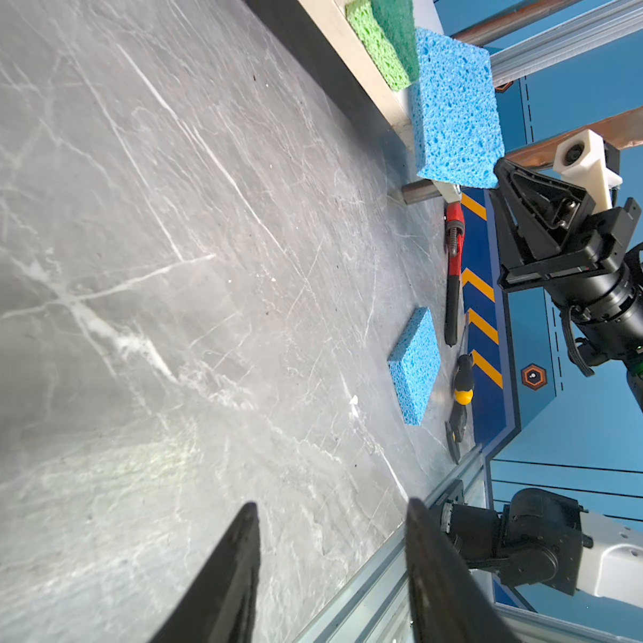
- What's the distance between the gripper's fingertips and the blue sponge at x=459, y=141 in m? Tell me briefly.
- My estimate: 0.276m.
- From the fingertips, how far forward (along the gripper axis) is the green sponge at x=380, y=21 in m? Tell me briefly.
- Around 0.188m forward.
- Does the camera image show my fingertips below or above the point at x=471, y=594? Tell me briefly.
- The fingertips appear above the point at x=471, y=594 in the camera image.
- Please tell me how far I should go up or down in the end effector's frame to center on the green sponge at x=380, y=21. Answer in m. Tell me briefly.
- About 0.135m up.
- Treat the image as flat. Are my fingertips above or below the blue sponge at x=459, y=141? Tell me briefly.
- In the image, the fingertips are below the blue sponge at x=459, y=141.
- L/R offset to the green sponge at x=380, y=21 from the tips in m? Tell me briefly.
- That's 0.026m to the right.
